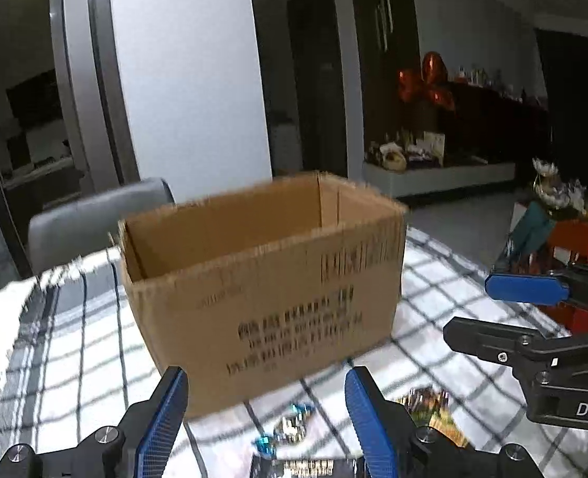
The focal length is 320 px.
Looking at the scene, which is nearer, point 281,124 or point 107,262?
point 107,262

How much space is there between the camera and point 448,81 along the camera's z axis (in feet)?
8.143

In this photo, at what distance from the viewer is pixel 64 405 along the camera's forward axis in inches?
9.81

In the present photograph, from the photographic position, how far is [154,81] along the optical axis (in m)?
1.126

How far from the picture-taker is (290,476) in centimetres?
18.7

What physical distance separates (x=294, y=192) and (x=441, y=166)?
2502 millimetres

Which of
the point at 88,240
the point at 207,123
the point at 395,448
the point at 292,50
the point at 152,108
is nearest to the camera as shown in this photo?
the point at 395,448

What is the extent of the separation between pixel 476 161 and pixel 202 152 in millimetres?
2598

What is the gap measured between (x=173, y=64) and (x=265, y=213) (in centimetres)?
113.8

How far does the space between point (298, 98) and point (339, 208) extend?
338.4 centimetres

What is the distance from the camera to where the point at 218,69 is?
4.003 feet

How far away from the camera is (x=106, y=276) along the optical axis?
498mm

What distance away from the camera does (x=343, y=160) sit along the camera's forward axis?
9.646 feet

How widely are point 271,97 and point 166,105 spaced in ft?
8.291

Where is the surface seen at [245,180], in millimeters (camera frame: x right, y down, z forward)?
(-219, -273, 1474)

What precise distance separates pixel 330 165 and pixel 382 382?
3042mm

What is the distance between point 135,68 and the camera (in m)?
1.069

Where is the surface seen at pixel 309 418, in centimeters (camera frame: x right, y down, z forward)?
(1.6, 15.4, 24.9)

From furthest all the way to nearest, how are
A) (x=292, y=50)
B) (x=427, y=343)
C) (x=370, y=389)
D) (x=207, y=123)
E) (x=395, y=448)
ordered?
(x=292, y=50) > (x=207, y=123) > (x=427, y=343) > (x=370, y=389) > (x=395, y=448)

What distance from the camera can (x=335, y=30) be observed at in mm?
2390

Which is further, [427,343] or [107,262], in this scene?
[107,262]

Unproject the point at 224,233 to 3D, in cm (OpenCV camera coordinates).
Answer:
(-7.5, -0.7, 34.9)
